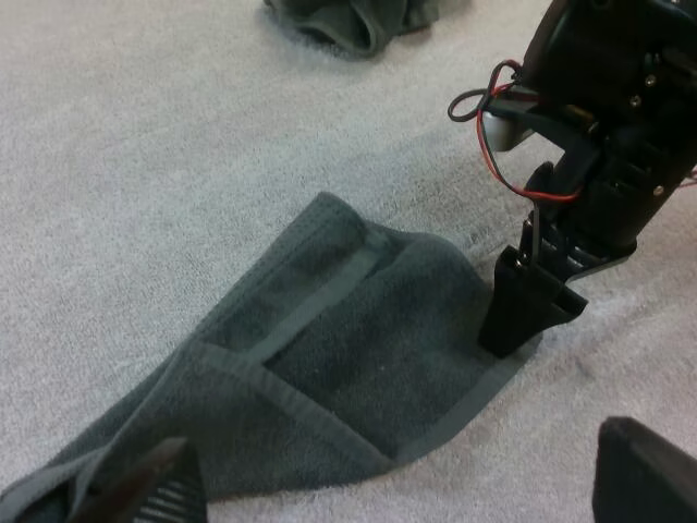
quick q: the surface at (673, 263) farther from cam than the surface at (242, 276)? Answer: Yes.
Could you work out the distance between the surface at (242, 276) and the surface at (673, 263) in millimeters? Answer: 325
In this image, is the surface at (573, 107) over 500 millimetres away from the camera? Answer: No.
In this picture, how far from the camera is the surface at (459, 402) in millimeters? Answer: 405
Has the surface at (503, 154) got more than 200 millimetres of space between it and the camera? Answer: Yes.
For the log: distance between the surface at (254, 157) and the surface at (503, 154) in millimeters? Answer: 202
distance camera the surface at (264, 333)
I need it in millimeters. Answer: 394
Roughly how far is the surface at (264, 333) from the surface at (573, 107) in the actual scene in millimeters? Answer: 212
